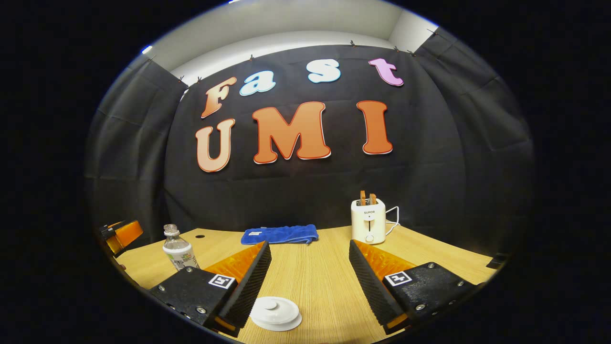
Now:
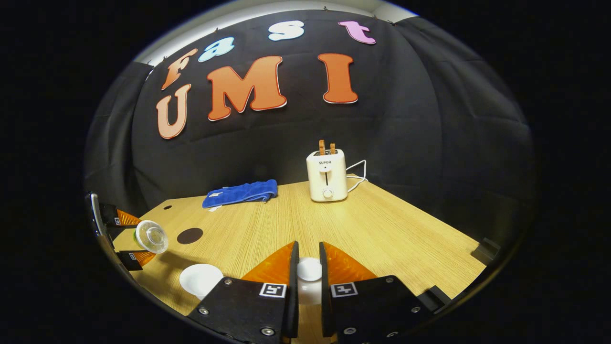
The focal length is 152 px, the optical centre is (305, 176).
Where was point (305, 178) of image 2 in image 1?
[344, 225]
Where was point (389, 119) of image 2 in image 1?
[419, 165]
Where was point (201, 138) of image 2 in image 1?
[244, 179]
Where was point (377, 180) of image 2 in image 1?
[408, 224]
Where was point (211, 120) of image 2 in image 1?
[256, 162]
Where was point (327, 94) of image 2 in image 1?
[366, 145]
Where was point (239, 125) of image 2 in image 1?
[284, 171]
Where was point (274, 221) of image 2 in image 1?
[321, 264]
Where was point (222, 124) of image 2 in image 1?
[267, 167]
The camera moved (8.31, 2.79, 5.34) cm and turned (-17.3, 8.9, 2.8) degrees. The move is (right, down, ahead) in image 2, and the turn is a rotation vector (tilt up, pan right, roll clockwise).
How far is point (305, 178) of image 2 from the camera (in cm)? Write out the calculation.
In image 1: (344, 225)
Lens distortion: too large to triangulate
Estimated depth ≈ 74.2 cm
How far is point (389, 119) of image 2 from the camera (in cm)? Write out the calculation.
In image 1: (419, 165)
Lens distortion: too large to triangulate
Estimated depth ≈ 64.9 cm
